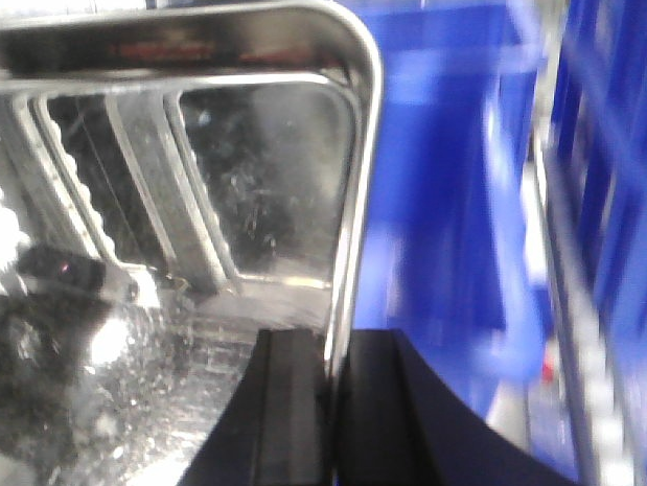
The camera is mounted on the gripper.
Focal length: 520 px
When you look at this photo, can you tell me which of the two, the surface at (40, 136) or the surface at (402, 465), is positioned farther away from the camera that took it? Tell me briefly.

Probably the surface at (40, 136).

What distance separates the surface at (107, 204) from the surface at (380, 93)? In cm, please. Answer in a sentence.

My estimate is 17.3 centimetres.

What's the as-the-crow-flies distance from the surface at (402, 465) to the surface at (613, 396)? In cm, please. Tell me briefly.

~41.1 centimetres

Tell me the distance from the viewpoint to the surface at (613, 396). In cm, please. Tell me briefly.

Close to 41.8 centimetres.

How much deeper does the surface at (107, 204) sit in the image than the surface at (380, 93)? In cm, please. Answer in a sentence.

The gap is 11.4 centimetres.

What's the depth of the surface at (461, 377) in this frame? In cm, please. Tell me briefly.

Approximately 25.0 centimetres.

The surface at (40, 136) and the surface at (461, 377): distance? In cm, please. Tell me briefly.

Close to 22.7 centimetres.

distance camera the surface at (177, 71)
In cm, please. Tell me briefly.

Depth: 19.4 centimetres.

